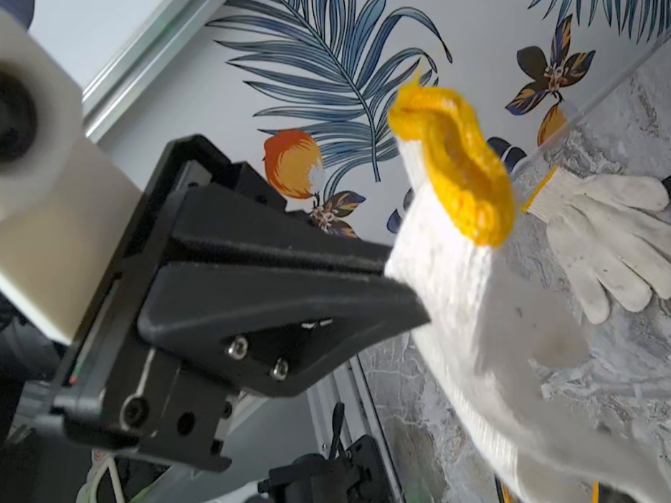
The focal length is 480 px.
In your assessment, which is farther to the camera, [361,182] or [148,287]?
[361,182]

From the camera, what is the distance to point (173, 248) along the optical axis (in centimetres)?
16.0

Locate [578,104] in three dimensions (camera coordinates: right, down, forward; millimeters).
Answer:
(345, -198, 631)

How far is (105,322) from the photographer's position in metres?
0.154

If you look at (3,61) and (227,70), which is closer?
(3,61)

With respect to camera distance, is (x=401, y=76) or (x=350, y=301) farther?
(x=401, y=76)

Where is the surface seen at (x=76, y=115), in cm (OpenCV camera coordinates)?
(-6.0, -3.1, 13.3)

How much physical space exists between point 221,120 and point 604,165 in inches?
17.13

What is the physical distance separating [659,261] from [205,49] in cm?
48.4

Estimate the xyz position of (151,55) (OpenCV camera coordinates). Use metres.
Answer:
(-0.156, -0.163, 0.474)

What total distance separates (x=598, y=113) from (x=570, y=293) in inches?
9.37

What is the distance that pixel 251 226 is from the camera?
0.504 ft

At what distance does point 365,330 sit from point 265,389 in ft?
0.156

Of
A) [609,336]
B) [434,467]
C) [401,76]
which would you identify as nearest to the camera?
[609,336]

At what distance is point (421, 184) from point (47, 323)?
0.111 metres

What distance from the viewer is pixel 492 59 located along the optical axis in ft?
1.869

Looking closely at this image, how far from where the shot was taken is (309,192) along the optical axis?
62.2cm

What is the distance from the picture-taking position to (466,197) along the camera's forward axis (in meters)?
0.106

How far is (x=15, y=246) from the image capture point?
14.0 centimetres

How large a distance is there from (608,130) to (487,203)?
1.795 feet

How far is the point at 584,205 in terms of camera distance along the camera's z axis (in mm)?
512

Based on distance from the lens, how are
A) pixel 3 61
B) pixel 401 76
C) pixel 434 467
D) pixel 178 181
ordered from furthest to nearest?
pixel 401 76
pixel 434 467
pixel 178 181
pixel 3 61

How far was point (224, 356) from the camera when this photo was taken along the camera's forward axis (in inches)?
6.22
